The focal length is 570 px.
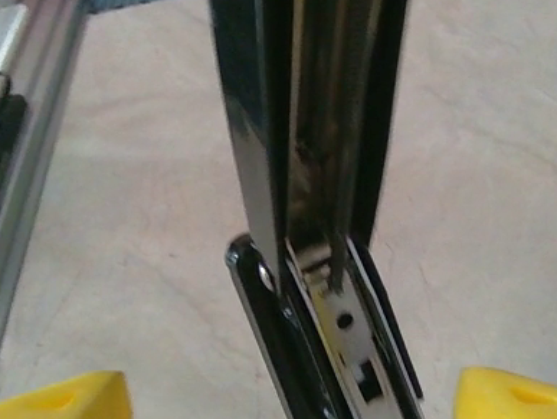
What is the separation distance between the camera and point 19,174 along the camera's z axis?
432 millimetres

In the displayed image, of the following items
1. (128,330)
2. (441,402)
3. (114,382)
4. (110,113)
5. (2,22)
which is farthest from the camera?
(2,22)

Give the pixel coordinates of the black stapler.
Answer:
(249, 56)

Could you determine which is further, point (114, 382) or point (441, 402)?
point (441, 402)

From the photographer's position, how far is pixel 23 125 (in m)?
0.475

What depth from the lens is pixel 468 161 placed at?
36.2cm

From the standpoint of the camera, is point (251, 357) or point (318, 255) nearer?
point (318, 255)

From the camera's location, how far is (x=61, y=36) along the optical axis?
0.567 m

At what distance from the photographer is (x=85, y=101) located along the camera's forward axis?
48.4cm

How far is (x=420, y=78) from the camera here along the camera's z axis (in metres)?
0.424

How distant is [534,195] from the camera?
0.336 meters

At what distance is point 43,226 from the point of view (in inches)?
15.45

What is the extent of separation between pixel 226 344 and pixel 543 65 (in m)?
0.304

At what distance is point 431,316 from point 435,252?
0.135ft

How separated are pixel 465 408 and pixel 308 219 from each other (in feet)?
0.128

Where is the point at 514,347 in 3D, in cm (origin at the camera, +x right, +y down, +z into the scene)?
(11.6, 6.8, 27.9)

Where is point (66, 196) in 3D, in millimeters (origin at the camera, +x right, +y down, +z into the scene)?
(-153, -10, 408)

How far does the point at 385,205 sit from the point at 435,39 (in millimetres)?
181
